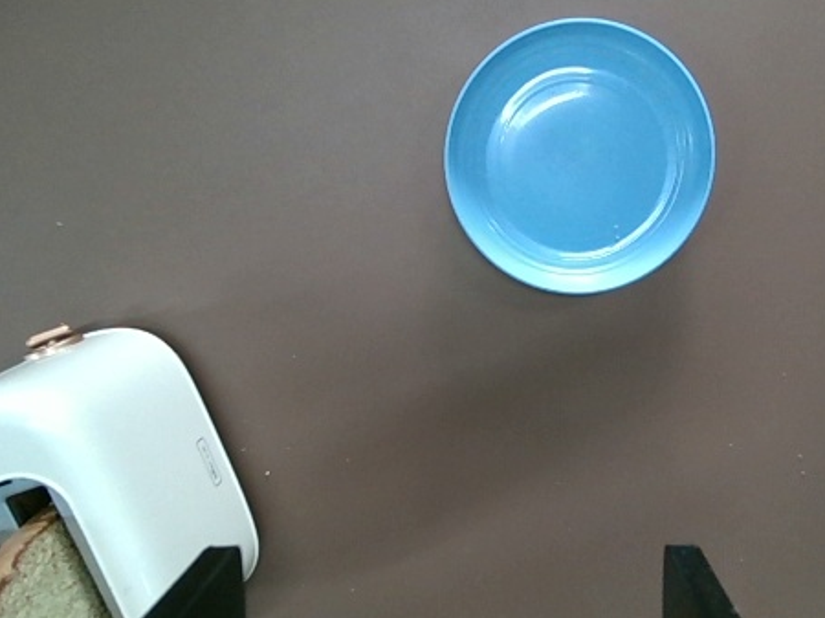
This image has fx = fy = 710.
how far ahead of the gripper tips is the white toaster along its axis
[centimeters] Return JSON.
Answer:
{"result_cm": 23.8}
How far do I need to slide sideways to line up with the blue plate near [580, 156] in centimeters? Return JSON. Use signs: + is right.
Answer:
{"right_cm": 6.9}
For alignment with the white toaster, would you move the gripper left or right? Return JSON.
Answer:
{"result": "left"}
To aim at the blue plate, must I shift up or down in what my camera sees? Return JSON.
Answer:
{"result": "up"}
What's the z-distance of the blue plate from the camera in centimeters? Return JSON.
Answer:
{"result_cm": 53.6}
